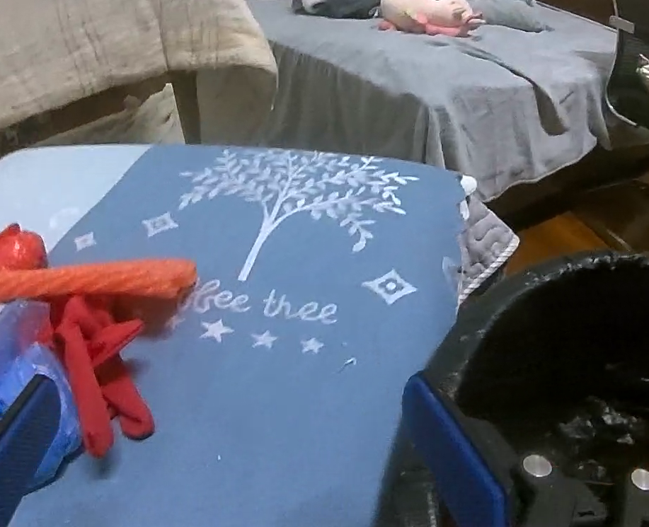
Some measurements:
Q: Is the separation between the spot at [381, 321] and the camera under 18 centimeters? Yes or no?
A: No
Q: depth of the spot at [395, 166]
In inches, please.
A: Roughly 15 inches from the viewpoint.
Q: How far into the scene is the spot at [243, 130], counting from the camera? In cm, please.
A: It's about 71 centimeters away.
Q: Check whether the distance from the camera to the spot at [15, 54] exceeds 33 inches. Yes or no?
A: No
